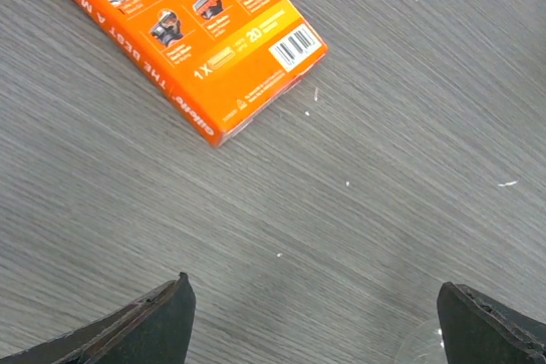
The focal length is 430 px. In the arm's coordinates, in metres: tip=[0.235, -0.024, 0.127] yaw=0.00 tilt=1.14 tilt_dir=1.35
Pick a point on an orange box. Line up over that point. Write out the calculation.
Orange box: at (222, 52)
Where the gripper would land: (231, 312)
Error right in the picture ~ -0.020 m
Error up in the picture ~ 0.150 m
Picture right, in the arm's axes = (cos(yaw), sin(yaw)) = (cos(0.00), sin(0.00)) = (1.000, 0.000)
Picture up, in the arm's axes = (-sin(yaw), cos(yaw)) = (0.000, 1.000)
Move = error right * picture right + error up * picture up = -0.020 * (1.000, 0.000) + 0.150 * (0.000, 1.000) = (-0.020, 0.150) m
New position = tip + move = (0.235, -0.024) + (-0.020, 0.150) = (0.215, 0.126) m
Length of the move = sqrt((-0.020)**2 + 0.150**2) = 0.151 m
Lined up to begin with (within 0.02 m)? 0.151 >= 0.02, so no
